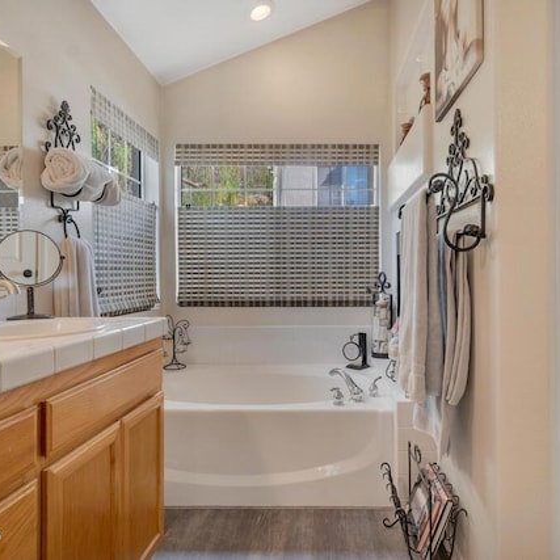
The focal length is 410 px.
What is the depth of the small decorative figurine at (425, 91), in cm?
198.3
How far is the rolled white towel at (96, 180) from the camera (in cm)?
197.8
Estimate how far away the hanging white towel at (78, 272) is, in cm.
187.4
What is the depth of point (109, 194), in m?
2.189
